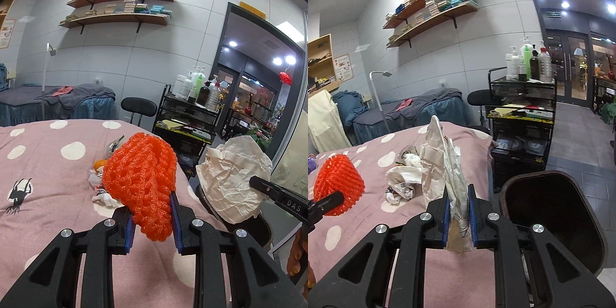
1. the depth at the black trolley located at x=521, y=132 (millimetres)? Leave out the unit.
777
2. The lamp pole located at x=376, y=97 — depth (millimetres)? Leave out the unit.
740
3. Farther one, the surface at x=457, y=54 or the dark bin located at x=551, y=213?
surface at x=457, y=54
